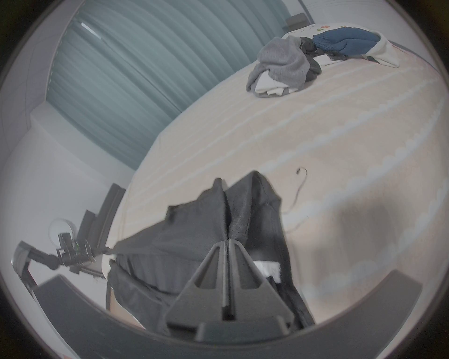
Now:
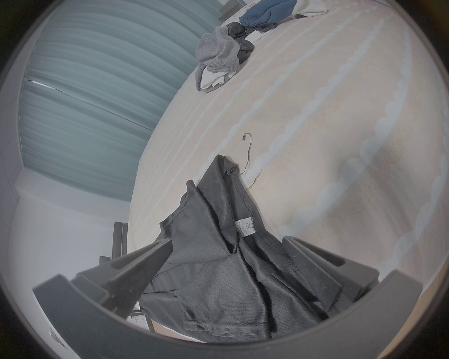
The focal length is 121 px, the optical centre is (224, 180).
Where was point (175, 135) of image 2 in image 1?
[207, 128]
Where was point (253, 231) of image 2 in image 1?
[279, 281]
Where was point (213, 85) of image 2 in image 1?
[269, 93]
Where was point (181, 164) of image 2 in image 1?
[207, 163]
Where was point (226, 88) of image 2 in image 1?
[284, 103]
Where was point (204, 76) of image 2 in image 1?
[261, 80]
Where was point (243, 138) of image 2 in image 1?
[297, 172]
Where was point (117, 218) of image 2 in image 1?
[116, 181]
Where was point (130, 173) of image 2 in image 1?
[145, 143]
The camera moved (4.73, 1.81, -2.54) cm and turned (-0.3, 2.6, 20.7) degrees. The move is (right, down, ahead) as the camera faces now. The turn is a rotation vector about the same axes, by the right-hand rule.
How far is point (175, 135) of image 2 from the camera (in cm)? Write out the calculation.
In image 1: (207, 128)
Lens distortion: small
Corrected for the turn = (207, 128) rotated by (0.3, -2.6, -20.7) degrees = (184, 137)
Shift in x = 184 - 175 = 9 px, too small to triangulate
Depth by eye ≈ 42.3 cm
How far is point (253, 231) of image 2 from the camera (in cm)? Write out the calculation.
In image 1: (279, 281)
Lens distortion: too large to triangulate
Depth by eye ≈ 11.5 cm
